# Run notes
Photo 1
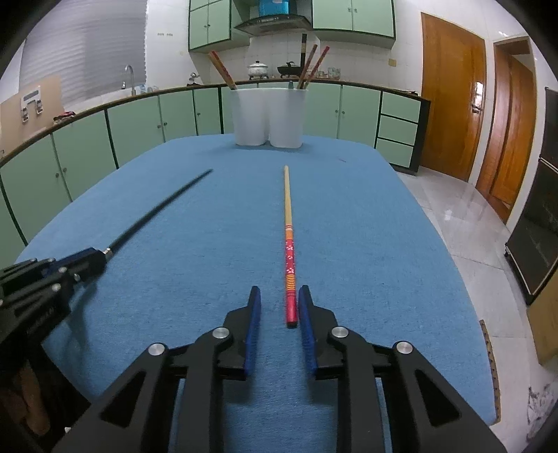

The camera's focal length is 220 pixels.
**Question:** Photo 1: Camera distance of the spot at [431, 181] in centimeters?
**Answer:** 169.0

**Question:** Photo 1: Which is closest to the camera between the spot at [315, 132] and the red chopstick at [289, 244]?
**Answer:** red chopstick at [289, 244]

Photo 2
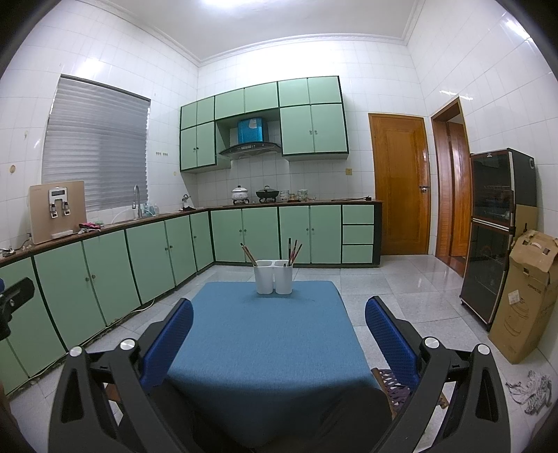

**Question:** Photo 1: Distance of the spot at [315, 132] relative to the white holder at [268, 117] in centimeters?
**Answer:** 175.1

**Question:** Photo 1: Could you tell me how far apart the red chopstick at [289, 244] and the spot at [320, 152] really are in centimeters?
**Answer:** 27.7

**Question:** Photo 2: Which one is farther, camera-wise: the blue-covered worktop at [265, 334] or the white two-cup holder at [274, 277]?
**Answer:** white two-cup holder

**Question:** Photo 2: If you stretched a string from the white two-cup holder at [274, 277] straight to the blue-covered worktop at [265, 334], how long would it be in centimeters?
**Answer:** 28.6

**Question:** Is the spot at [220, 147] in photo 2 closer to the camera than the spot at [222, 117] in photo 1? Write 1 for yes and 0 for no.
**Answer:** 0

